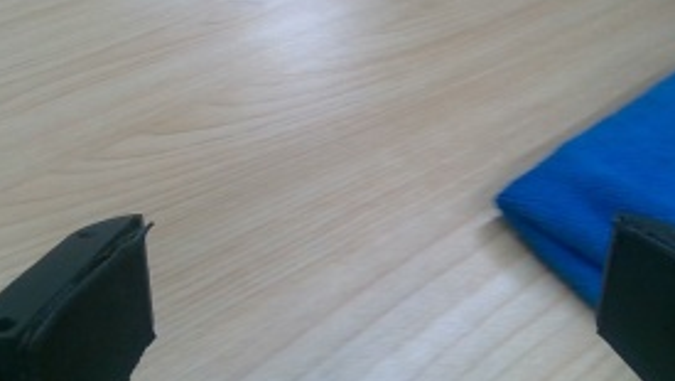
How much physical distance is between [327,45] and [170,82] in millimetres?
73

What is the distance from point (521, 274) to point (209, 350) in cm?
10.4

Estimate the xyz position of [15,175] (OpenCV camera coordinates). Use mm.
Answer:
(-117, -5, 188)

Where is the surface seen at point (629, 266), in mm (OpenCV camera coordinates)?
(50, 13, 92)

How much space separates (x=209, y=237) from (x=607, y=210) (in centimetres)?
13.1

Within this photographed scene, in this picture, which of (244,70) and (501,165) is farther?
(244,70)

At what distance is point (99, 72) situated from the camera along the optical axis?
225 millimetres

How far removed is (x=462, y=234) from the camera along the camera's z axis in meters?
0.187

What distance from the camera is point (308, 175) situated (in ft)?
0.649

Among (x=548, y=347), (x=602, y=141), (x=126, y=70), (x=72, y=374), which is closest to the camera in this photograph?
(x=72, y=374)

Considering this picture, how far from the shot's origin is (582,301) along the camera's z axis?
17.4 centimetres

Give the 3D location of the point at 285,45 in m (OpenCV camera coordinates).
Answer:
(-0.024, -0.066, 0.245)

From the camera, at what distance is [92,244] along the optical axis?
0.265 feet

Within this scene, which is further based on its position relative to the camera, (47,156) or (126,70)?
(126,70)

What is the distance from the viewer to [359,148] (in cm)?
20.8

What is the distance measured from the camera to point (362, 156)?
0.206m

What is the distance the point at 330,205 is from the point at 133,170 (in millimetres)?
74

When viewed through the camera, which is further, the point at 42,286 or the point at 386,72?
the point at 386,72

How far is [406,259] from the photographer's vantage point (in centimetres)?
17.9

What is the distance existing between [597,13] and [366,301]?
20.6 cm

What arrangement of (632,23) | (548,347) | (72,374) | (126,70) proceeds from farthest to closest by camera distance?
(632,23)
(126,70)
(548,347)
(72,374)

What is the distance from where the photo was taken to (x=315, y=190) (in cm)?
19.4
